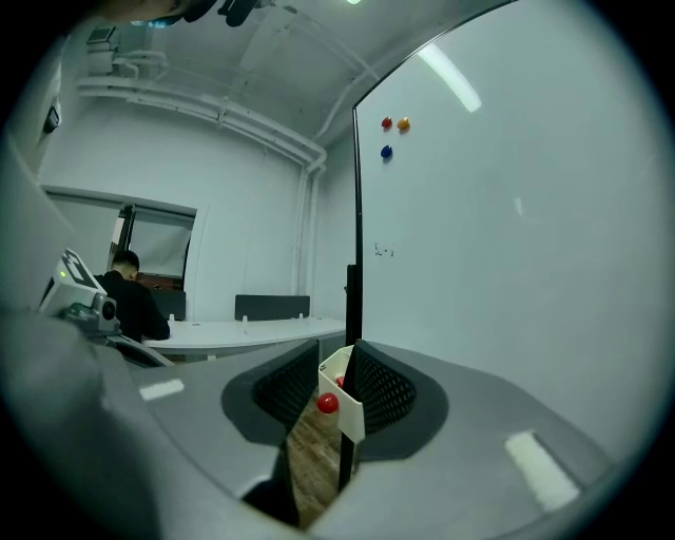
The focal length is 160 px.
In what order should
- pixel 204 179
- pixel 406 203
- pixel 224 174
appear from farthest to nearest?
1. pixel 224 174
2. pixel 204 179
3. pixel 406 203

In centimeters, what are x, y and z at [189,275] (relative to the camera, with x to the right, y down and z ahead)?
(-137.8, 7.9, 116.3)

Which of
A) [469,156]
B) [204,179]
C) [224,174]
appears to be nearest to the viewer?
[469,156]

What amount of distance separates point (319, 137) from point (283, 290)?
206.8cm

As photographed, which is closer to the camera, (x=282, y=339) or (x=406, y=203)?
(x=406, y=203)

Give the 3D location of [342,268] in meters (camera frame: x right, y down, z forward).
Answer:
(0.049, 0.012, 1.735)

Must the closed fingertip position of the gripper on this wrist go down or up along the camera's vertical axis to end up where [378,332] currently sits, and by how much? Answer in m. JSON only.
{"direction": "down", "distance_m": 0.067}

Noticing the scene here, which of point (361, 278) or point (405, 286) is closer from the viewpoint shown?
point (405, 286)

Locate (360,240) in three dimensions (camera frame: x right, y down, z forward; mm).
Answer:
(49, -58, 343)

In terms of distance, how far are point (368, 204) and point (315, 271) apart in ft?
5.903

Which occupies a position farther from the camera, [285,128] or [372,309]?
[285,128]

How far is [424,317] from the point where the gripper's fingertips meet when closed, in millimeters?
168

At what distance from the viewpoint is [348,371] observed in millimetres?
202

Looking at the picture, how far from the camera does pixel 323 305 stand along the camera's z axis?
192.9cm

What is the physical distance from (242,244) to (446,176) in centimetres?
178.8

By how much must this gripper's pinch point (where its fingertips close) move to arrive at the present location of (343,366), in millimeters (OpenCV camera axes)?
(17, 126, 153)

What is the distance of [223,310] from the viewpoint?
134.5 centimetres

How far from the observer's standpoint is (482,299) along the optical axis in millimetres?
148

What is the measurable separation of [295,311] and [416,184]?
173.9 cm

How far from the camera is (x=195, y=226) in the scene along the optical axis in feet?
4.013

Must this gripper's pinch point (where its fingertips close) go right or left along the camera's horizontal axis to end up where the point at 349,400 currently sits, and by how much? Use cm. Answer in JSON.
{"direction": "right", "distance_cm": 2.2}

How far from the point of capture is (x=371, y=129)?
1.102 ft

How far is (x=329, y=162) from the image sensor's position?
87.11 inches

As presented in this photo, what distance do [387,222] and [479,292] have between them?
191 millimetres

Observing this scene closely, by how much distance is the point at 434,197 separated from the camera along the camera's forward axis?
20.9cm

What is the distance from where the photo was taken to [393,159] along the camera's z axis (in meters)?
0.276

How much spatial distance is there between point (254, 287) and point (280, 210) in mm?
974
